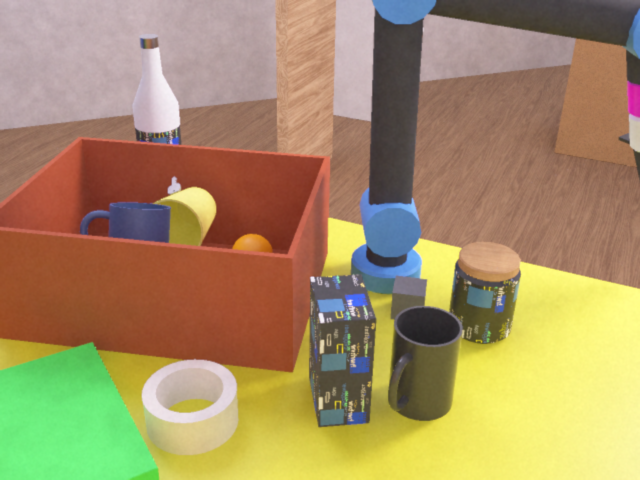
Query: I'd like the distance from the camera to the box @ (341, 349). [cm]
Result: 79.7 cm
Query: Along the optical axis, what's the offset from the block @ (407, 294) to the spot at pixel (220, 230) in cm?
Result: 18.2 cm
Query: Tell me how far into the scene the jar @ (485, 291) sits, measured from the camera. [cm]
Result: 94.4 cm
